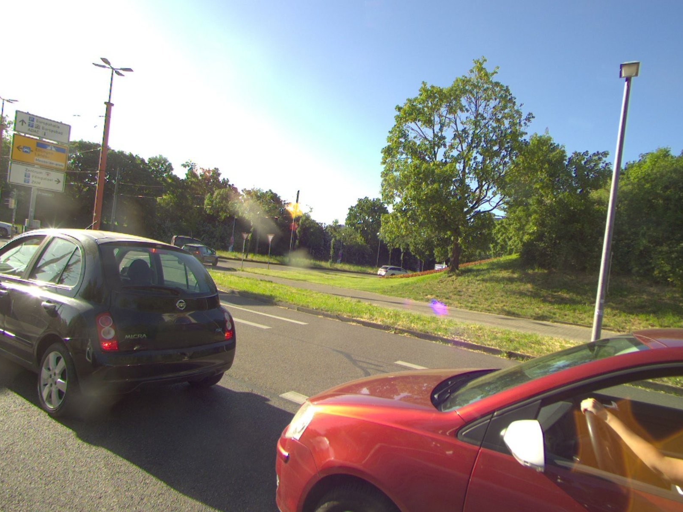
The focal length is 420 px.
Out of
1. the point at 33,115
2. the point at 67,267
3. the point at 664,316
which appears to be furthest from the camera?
the point at 33,115

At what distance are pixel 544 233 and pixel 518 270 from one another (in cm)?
220

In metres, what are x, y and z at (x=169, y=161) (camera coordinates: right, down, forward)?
(-31.06, -16.33, 76.98)

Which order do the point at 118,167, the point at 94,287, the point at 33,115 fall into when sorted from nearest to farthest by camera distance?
the point at 94,287
the point at 33,115
the point at 118,167

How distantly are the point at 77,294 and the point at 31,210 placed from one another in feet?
250

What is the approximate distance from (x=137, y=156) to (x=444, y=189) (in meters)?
68.4

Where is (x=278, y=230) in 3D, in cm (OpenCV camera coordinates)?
(-1150, -452, 7718)

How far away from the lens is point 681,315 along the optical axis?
14630mm

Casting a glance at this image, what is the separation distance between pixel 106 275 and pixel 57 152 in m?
21.6

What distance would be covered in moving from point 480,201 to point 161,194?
56.8 meters

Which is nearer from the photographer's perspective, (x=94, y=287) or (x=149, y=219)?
(x=94, y=287)

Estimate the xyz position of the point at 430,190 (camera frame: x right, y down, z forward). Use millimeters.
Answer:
(4153, -2929, 19640)

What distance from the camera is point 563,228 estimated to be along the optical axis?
64.5 ft

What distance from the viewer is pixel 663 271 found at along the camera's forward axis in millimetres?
16828

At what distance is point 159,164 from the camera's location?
73630 millimetres

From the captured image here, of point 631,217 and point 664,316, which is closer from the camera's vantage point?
point 664,316

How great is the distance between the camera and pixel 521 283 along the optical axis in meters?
19.8

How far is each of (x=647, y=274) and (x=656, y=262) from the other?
0.65 meters

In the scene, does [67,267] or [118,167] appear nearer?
[67,267]

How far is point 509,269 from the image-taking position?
22.4 m

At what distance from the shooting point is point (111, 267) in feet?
11.9

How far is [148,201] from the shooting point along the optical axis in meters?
64.7

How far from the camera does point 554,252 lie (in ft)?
66.9
